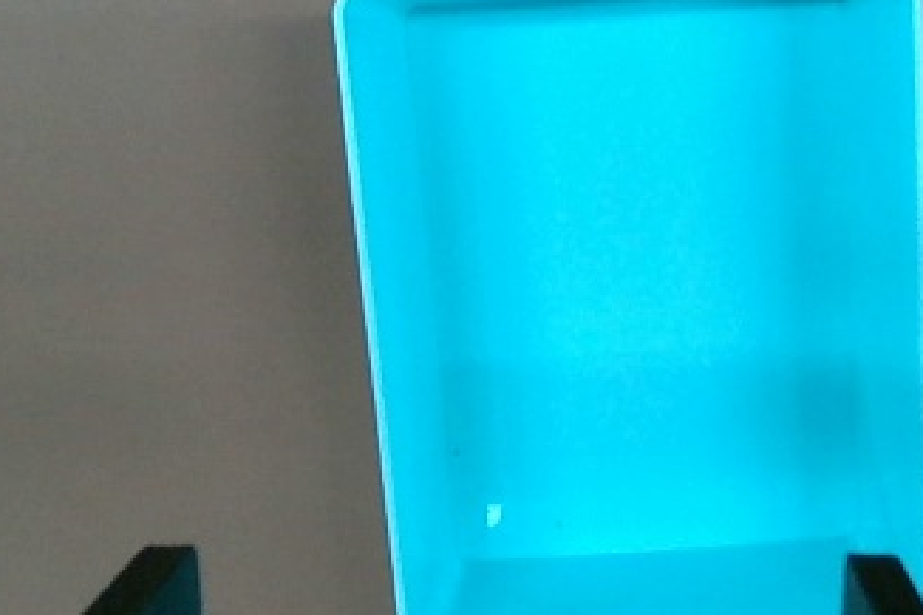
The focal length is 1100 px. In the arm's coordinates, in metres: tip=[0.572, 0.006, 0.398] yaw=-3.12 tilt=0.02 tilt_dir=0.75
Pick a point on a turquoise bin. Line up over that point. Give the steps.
Turquoise bin: at (638, 174)
Going straight down, the gripper lands at: (585, 195)
Offset right in the picture ≈ 0.027 m
Offset up in the picture ≈ 0.010 m
Picture right, in the arm's axes = (cos(yaw), sin(yaw)) = (cos(-3.12), sin(-3.12)) = (-1.000, -0.022)
Picture up, in the arm's axes = (-sin(yaw), cos(yaw)) = (0.022, -1.000)
Move = offset right × picture right + offset up × picture up = 0.027 × (-1.000, -0.022) + 0.010 × (0.022, -1.000) = (-0.027, -0.011) m
Goal = tip + move = (0.572, 0.006) + (-0.027, -0.011) = (0.545, -0.005) m
Length of the move = √((-0.027)² + (-0.011)²) = 0.029 m
Lined up to begin with (within 0.02 m)? 0.029 ≥ 0.02, so no
